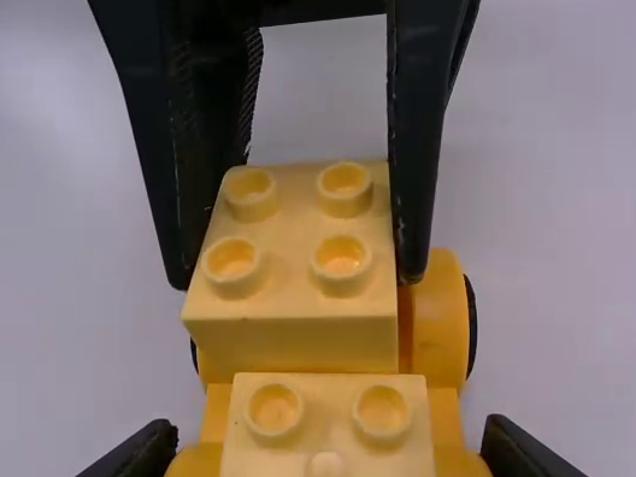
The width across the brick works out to 3.2 cm.
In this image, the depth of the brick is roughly 7.2 cm.
